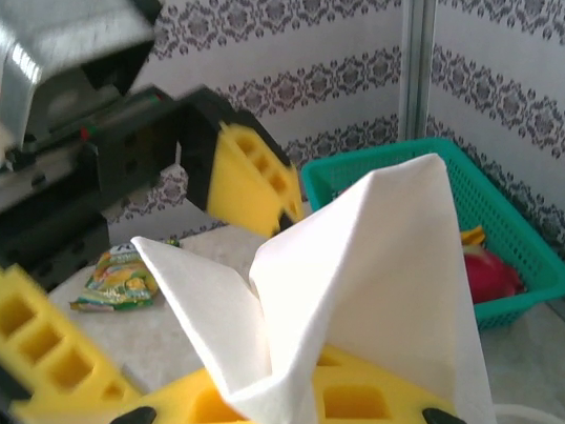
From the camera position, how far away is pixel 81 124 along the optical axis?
0.540ft

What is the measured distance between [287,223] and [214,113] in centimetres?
6.3

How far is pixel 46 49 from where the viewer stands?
4.04 inches

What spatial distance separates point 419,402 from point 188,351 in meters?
0.558

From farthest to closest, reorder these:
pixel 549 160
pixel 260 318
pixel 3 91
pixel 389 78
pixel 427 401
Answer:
1. pixel 389 78
2. pixel 549 160
3. pixel 3 91
4. pixel 260 318
5. pixel 427 401

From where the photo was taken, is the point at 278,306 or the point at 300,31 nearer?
the point at 278,306

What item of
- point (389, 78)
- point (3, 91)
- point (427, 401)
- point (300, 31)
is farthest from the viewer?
point (389, 78)

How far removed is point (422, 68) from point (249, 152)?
63.4 cm

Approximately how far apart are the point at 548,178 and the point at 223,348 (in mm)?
604

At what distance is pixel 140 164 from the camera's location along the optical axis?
7.57 inches

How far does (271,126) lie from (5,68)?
2.123ft

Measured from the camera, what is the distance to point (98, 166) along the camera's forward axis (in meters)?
0.169

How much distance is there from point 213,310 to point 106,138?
119mm

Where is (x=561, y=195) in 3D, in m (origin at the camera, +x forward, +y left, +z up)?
(0.530, -0.366, 0.022)

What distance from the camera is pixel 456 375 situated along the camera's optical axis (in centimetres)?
9.5

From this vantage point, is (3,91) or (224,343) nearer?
(224,343)

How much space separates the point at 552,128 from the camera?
51.3 centimetres

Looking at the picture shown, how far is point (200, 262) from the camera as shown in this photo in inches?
3.66

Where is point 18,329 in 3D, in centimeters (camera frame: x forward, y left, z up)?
(13.0, 8.3, -3.7)

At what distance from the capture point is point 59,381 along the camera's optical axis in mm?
125

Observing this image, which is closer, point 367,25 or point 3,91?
point 3,91

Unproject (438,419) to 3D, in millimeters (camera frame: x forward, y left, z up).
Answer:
(60, -23, -30)

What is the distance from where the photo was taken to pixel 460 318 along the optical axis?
9.7 centimetres
